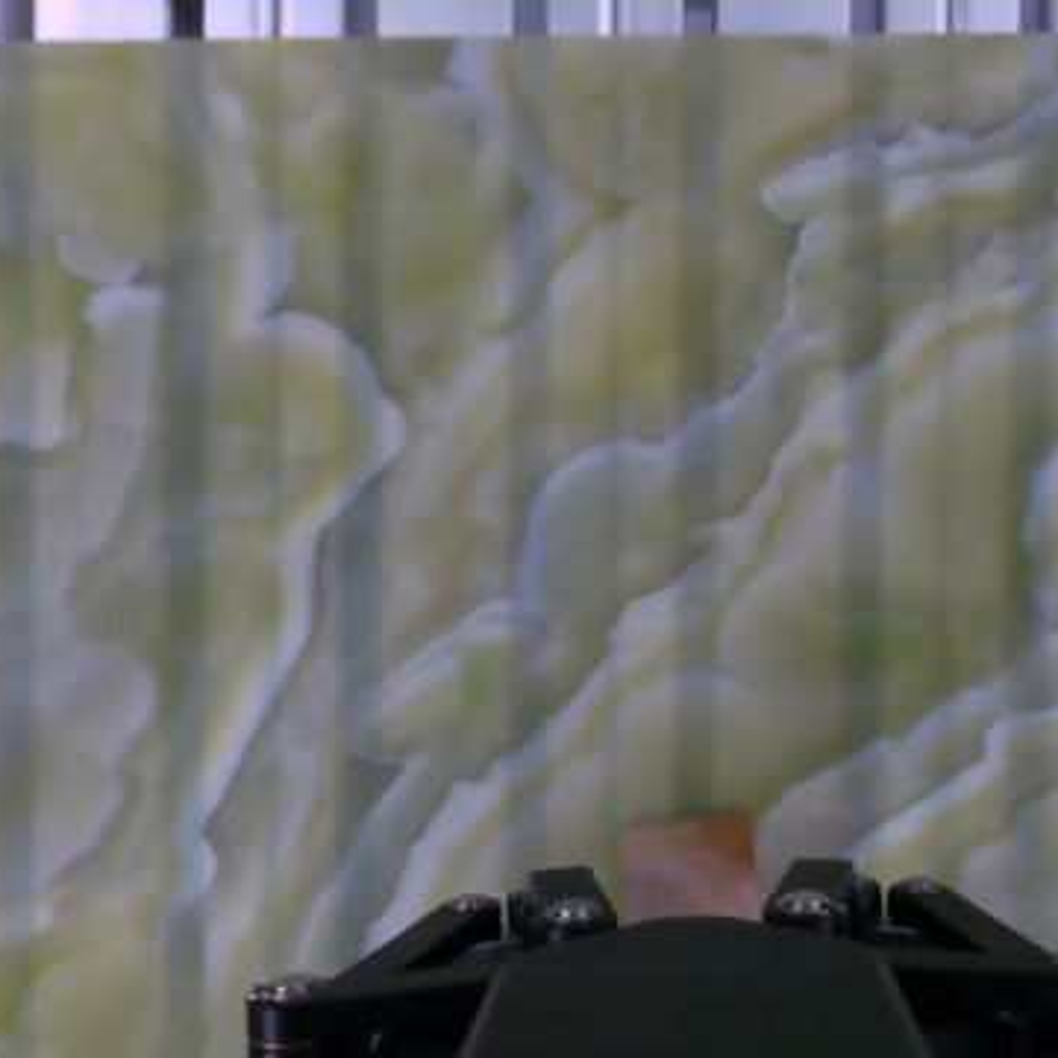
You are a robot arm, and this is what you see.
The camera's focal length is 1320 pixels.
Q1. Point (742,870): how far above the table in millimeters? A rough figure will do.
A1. 0

